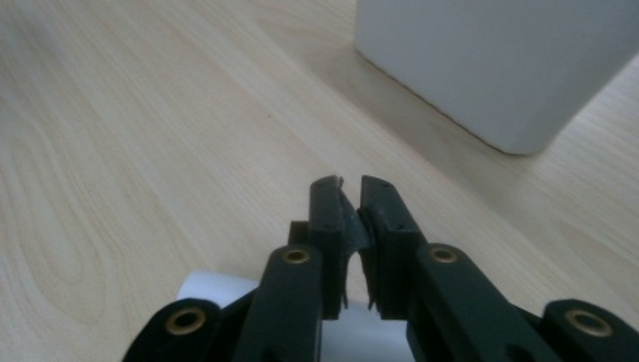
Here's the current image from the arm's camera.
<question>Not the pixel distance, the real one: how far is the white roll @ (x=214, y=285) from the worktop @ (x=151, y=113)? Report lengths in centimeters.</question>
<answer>I'd say 12.9 centimeters.</answer>
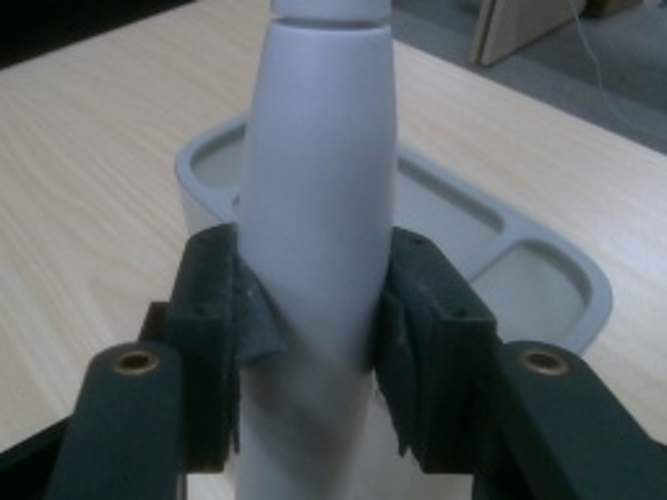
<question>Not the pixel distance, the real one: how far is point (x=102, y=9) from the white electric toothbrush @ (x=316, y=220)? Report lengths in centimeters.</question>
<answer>I'd say 65.4 centimeters.</answer>
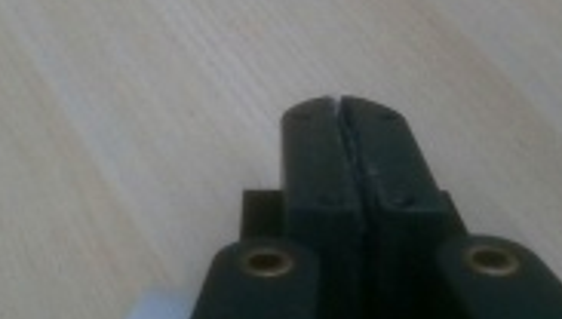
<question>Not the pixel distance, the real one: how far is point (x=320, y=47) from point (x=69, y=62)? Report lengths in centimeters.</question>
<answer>I'd say 5.4 centimeters.</answer>
